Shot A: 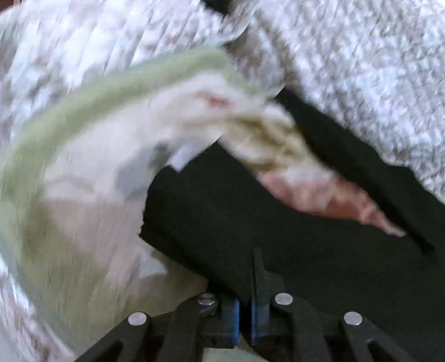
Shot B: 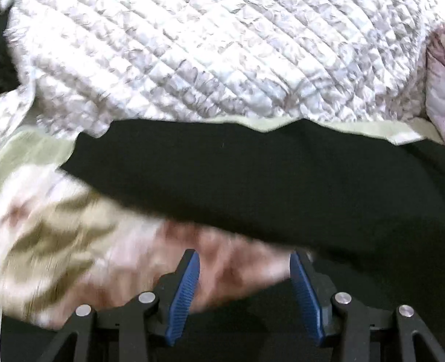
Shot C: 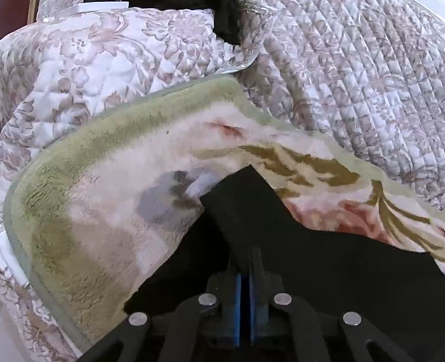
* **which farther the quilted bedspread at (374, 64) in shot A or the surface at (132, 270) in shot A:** the quilted bedspread at (374, 64) in shot A
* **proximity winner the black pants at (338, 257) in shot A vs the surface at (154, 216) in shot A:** the surface at (154, 216) in shot A
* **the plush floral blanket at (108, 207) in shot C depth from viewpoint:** 17.7cm
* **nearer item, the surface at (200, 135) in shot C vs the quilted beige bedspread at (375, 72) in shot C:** the surface at (200, 135) in shot C
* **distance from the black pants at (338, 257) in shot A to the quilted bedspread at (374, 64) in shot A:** 44.6cm
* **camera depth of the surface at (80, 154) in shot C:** 17.5cm
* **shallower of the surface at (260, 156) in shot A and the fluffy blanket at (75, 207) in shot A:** the fluffy blanket at (75, 207) in shot A
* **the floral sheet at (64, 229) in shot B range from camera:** 18.2cm
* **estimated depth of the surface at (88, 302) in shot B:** 15.4cm
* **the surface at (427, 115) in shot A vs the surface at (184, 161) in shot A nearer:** the surface at (184, 161) in shot A
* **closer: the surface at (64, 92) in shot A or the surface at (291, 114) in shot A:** the surface at (64, 92) in shot A
